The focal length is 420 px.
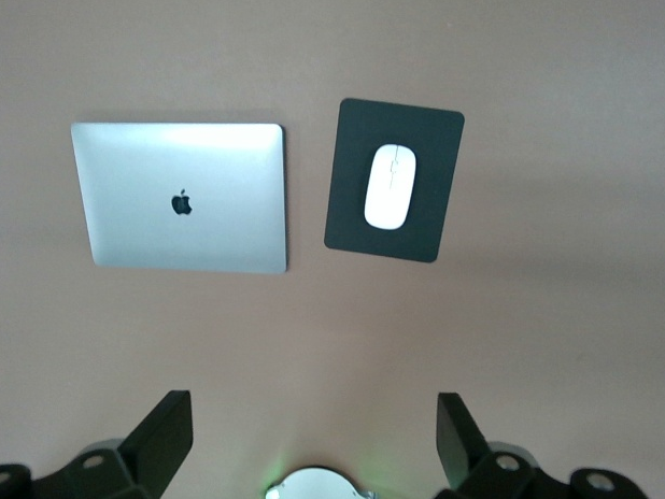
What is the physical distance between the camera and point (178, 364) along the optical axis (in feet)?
2.274

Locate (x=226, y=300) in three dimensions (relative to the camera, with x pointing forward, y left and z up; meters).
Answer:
(0.652, 0.165, -0.080)

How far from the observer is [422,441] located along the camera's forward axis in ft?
2.252

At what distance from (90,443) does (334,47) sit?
79.1cm

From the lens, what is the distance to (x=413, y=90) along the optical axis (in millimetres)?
543

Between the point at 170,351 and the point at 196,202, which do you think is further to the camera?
the point at 170,351

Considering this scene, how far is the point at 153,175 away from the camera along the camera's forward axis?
0.601 m

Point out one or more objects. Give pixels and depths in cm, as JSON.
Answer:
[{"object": "mouse", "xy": [390, 186], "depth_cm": 55.5}]

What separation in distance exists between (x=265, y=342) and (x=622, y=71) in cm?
61.6

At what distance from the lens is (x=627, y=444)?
0.649 meters

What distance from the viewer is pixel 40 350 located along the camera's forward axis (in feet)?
2.341

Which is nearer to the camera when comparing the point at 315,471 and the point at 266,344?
the point at 266,344

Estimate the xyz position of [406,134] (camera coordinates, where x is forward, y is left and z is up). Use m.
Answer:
(0.557, -0.099, 0.153)

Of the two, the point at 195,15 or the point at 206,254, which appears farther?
the point at 206,254

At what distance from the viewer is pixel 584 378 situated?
2.053 feet

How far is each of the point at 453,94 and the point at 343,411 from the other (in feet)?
1.679

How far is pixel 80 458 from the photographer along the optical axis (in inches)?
4.09

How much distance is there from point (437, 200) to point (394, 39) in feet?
0.706
